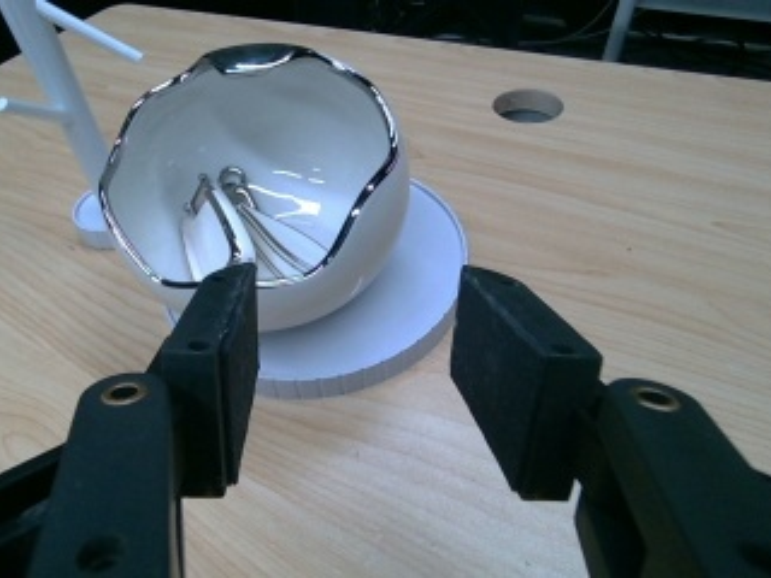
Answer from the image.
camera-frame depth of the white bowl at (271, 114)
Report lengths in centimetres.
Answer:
27.4 centimetres
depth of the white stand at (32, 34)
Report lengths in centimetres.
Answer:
25.9 centimetres
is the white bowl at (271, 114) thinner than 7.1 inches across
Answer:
yes
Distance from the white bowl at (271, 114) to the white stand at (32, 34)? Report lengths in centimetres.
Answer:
12.4 centimetres
